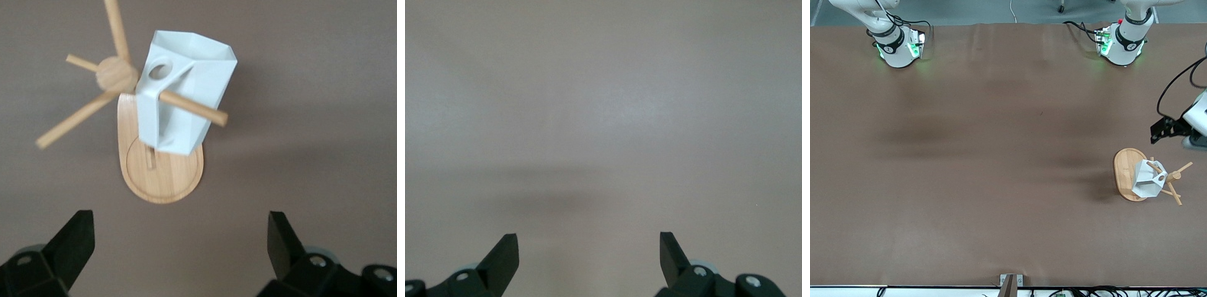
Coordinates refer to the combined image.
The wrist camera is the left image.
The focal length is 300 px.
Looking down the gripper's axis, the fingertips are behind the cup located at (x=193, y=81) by 3 in.
